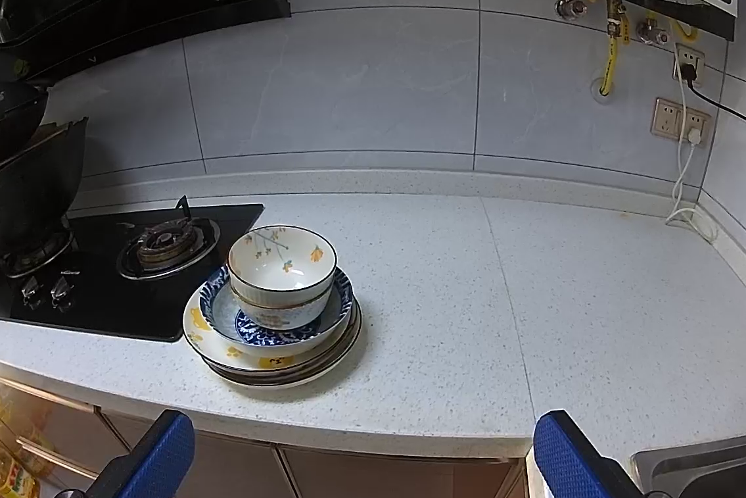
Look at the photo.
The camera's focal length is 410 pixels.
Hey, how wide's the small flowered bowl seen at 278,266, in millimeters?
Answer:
I'd say 117 millimeters.
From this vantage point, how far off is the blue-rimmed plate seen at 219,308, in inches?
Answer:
It's about 17.7 inches away.
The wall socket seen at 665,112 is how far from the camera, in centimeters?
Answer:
The wall socket seen at 665,112 sits about 61.4 centimeters away.
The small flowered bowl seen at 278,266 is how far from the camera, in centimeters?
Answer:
Its depth is about 48.5 centimeters.
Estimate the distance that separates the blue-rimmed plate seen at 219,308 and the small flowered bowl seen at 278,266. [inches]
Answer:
Somewhere around 3.5 inches.
